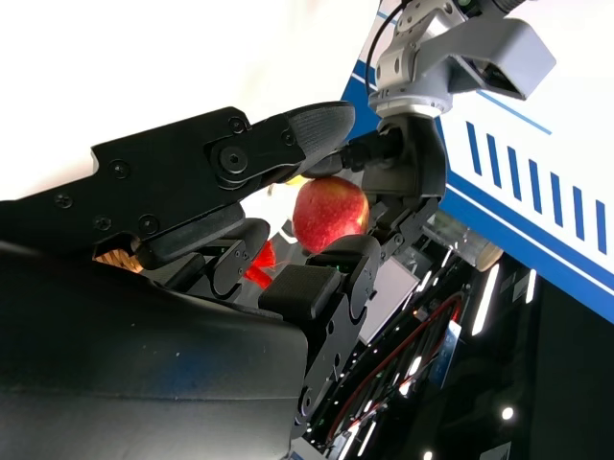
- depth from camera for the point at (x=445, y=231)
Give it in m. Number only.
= 1.53
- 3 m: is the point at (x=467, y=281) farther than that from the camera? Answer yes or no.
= Yes
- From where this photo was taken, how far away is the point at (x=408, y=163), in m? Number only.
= 0.34
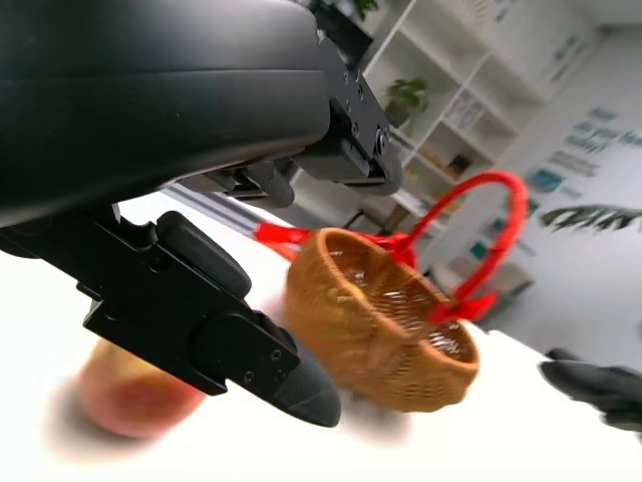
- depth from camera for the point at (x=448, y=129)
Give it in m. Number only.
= 3.88
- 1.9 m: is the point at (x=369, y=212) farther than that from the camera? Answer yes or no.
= Yes
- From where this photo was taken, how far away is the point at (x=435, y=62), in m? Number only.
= 3.59
